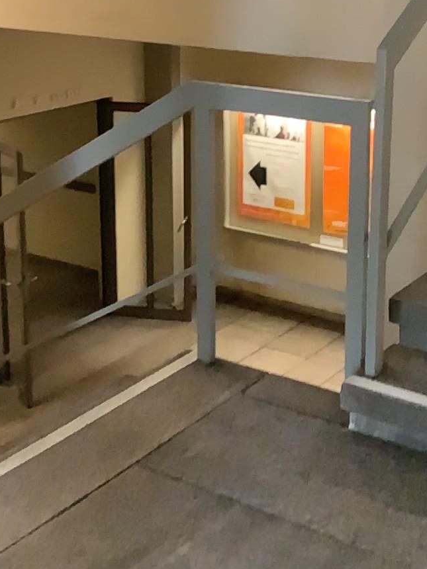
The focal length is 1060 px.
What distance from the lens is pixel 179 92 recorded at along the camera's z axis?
333 centimetres

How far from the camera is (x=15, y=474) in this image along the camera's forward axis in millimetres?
2874

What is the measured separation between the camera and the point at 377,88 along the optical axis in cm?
294

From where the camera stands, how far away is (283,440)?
3.03m

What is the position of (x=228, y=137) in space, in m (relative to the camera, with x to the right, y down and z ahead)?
(0.05, -0.46, 3.30)

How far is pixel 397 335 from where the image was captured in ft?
10.4

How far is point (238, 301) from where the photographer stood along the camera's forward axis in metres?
3.53

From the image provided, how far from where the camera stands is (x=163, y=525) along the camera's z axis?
105 inches

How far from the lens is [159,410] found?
3197 millimetres

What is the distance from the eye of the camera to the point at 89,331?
144 inches

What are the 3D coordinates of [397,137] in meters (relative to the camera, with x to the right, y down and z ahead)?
(0.54, -0.43, 3.07)
